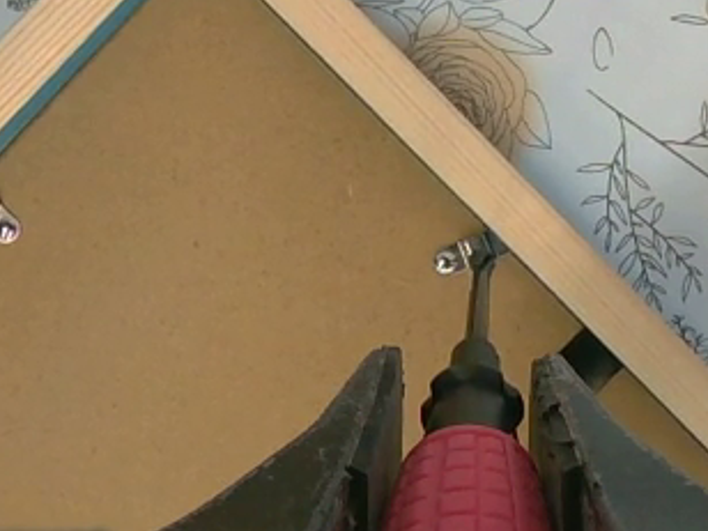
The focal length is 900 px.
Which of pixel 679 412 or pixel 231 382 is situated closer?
pixel 679 412

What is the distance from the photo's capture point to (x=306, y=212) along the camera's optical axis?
23.4cm

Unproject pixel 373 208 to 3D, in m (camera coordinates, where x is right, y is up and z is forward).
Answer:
(0.005, 0.015, 0.232)

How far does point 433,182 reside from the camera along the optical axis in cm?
23.0

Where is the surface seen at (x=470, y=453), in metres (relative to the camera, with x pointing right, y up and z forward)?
(0.015, -0.024, 0.113)

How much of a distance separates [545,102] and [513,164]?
0.060 feet

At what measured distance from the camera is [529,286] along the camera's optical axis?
0.229 meters

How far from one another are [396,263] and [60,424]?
0.321ft

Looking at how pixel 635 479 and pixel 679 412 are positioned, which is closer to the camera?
pixel 635 479

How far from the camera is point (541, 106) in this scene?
0.232m

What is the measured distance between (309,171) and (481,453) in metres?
0.132

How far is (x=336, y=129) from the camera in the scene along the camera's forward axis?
23.2 cm

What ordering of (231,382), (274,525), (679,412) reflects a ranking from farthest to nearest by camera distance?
(231,382), (679,412), (274,525)

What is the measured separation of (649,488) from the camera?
0.284ft

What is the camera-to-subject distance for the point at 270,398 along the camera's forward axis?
0.786ft

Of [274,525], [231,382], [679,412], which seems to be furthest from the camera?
[231,382]

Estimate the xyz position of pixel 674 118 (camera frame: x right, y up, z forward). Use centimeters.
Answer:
(8.4, 3.9, 22.8)

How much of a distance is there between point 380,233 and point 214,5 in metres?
0.070

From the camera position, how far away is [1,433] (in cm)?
25.0

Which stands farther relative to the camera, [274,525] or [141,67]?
[141,67]

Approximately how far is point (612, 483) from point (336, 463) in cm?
2.9

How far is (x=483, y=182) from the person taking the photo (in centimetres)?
21.9

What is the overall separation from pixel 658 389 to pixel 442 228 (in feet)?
0.223
